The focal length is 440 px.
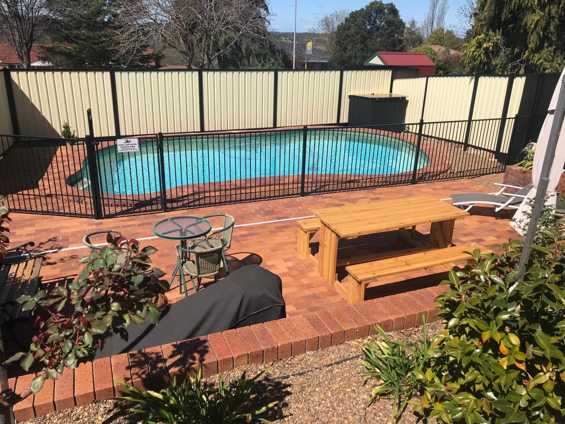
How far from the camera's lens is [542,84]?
408 inches

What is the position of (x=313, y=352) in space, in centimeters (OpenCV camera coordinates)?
(22, 102, 316)

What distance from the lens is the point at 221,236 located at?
5.72m

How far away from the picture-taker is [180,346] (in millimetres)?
2949

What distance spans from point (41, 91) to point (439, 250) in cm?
1247

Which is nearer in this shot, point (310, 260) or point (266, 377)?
point (266, 377)

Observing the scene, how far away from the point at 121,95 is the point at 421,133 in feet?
30.5

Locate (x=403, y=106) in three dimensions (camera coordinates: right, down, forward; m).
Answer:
(4.53, -3.92, 16.25)

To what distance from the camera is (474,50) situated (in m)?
19.2

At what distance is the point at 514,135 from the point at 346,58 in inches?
1514

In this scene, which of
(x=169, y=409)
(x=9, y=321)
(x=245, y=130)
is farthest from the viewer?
(x=245, y=130)

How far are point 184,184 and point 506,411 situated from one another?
1085 cm

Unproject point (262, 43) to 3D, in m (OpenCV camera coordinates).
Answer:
(-1.53, -13.00, 33.53)

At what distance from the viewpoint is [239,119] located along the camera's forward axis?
51.7 feet

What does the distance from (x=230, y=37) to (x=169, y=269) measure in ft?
93.2

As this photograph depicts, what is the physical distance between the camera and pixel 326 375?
2.93 metres

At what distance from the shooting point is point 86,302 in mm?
2141

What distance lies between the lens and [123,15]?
23562 mm

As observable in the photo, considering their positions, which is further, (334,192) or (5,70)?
(5,70)

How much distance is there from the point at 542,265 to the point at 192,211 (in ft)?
19.9

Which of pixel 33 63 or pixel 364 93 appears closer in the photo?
pixel 364 93

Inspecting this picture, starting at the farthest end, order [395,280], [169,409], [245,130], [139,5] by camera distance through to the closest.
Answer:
[139,5], [245,130], [395,280], [169,409]

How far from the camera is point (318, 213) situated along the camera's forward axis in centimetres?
533
